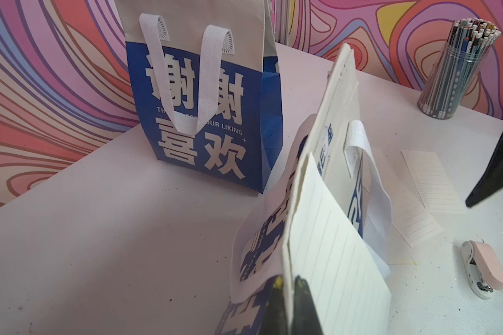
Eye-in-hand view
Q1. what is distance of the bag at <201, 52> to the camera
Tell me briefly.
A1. About 0.290 meters from the camera.

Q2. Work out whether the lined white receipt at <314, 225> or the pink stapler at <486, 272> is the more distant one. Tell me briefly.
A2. the pink stapler

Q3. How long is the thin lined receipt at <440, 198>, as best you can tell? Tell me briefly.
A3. Roughly 0.129 meters.

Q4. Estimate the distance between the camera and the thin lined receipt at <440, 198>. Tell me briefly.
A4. Maybe 0.443 meters.

